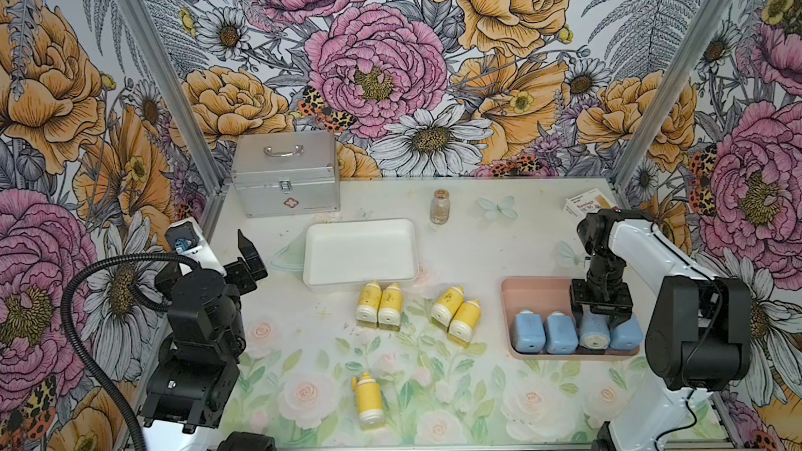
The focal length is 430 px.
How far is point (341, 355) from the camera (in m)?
0.911
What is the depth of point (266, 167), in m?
1.066
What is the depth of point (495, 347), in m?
0.923
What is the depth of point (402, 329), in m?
0.942
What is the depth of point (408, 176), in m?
1.281
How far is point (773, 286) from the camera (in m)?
0.771
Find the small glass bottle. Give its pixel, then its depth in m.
(440, 206), 1.111 m
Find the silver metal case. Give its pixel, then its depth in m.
(272, 174), 1.058 m
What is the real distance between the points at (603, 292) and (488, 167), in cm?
56.4
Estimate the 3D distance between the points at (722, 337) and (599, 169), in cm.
83.7
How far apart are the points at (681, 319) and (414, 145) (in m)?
0.816
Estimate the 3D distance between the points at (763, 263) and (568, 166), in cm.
55.2
